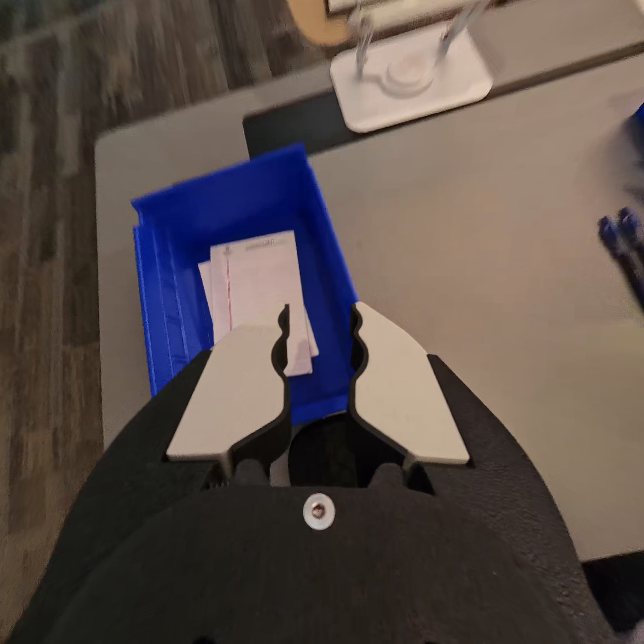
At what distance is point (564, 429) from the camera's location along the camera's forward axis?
0.298 meters

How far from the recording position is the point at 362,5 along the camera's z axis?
283 millimetres

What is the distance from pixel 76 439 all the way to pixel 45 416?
0.648 feet

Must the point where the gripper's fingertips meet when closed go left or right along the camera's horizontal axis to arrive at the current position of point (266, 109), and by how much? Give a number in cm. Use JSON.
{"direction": "left", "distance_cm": 9.4}

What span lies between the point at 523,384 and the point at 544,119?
38.1 cm

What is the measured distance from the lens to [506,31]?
43.5 cm

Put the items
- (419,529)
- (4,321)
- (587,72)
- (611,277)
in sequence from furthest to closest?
1. (4,321)
2. (587,72)
3. (611,277)
4. (419,529)

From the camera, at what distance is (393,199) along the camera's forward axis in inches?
15.30

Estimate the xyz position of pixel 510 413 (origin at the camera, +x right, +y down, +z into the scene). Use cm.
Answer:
(21.4, 10.4, 30.8)

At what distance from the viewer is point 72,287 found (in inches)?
51.80

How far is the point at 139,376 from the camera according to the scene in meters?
0.371

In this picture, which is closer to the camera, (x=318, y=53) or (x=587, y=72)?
(x=587, y=72)

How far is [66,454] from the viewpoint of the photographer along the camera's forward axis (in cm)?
112.3

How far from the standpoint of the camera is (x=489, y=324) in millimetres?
333

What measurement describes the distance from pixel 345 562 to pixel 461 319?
1.123 feet

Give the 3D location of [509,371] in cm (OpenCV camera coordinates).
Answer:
(22.0, 5.8, 31.7)

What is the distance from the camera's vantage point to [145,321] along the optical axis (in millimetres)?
275

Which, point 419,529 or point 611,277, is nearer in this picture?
point 419,529

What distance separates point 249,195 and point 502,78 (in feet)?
1.419

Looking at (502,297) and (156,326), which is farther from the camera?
(502,297)

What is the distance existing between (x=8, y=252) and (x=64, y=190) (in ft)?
1.422

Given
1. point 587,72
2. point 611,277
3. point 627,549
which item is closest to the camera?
point 627,549

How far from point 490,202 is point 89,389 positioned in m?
1.552

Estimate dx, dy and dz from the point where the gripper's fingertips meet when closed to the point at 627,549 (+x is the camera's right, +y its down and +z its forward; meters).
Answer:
(0.304, 0.233, 0.124)

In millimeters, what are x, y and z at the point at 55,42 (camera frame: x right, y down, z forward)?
(-1778, -1861, 1801)

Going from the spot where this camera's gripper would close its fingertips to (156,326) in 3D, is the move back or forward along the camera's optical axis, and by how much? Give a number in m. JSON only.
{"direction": "forward", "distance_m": 0.140}

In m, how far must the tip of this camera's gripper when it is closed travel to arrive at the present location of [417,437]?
0.089
